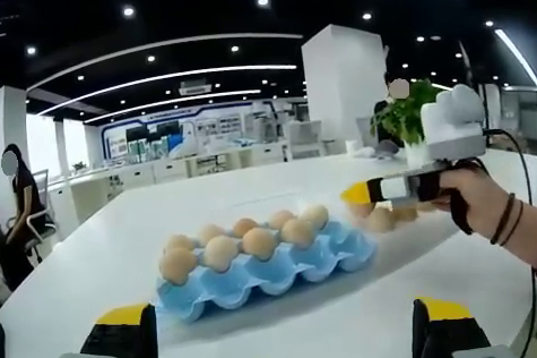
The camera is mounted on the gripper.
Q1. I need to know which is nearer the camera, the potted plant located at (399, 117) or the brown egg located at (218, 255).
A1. the brown egg

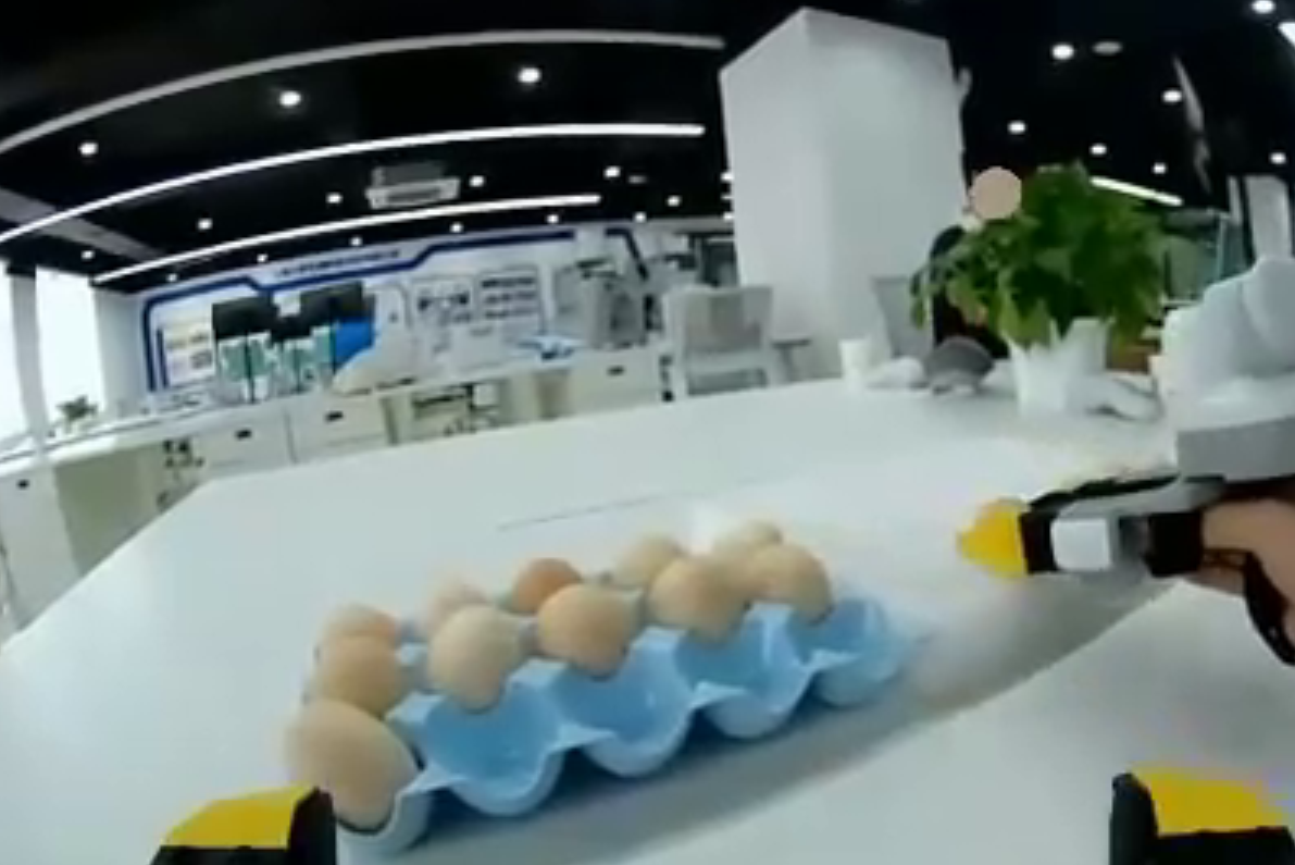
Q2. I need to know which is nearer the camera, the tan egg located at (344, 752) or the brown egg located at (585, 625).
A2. the tan egg

